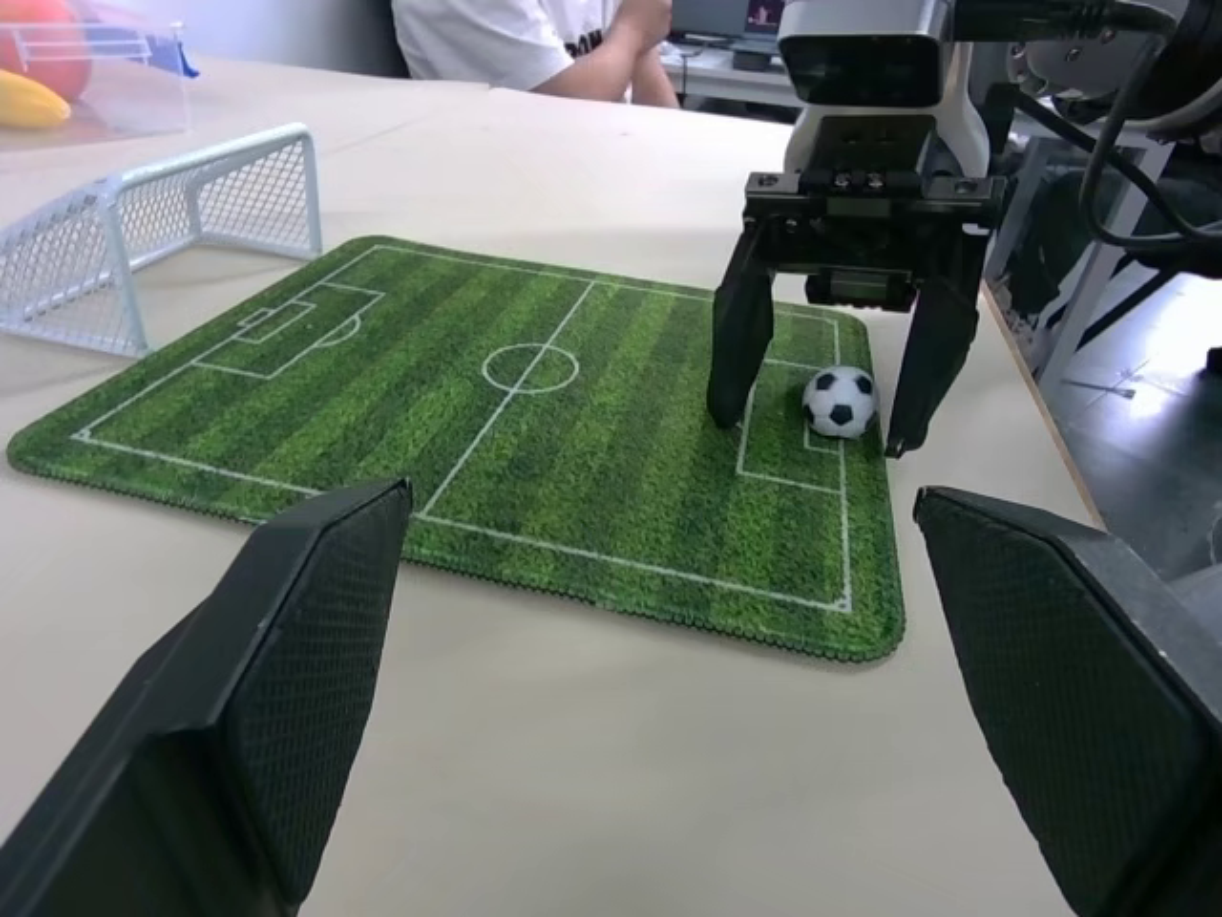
<question>the ball located at (837, 400) broader than 1 cm</question>
<answer>yes</answer>
<question>Compute the depth of the ball located at (837, 400) in camera coordinates. In cm, please. Reply in plain English.</question>
<answer>Measured from the camera, the ball located at (837, 400) is 23.4 cm away.</answer>
<question>Estimate the distance between the camera and the seated person located at (537, 39). In cm, please. Reply in plain English.</question>
<answer>The range from the camera to the seated person located at (537, 39) is 112.5 cm.</answer>
